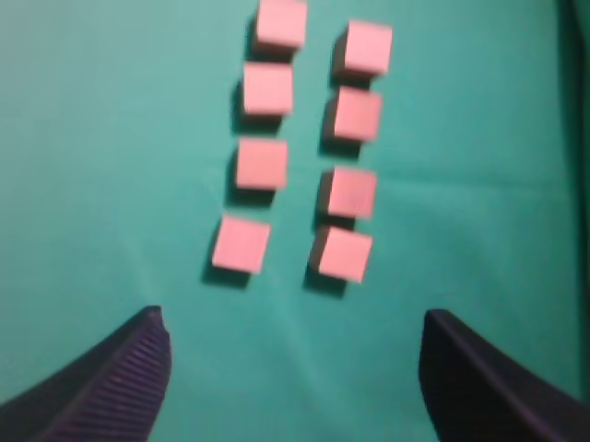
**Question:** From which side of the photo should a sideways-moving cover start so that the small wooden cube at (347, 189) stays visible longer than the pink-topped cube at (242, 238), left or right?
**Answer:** left

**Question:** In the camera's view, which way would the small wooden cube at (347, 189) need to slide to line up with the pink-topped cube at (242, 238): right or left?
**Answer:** left

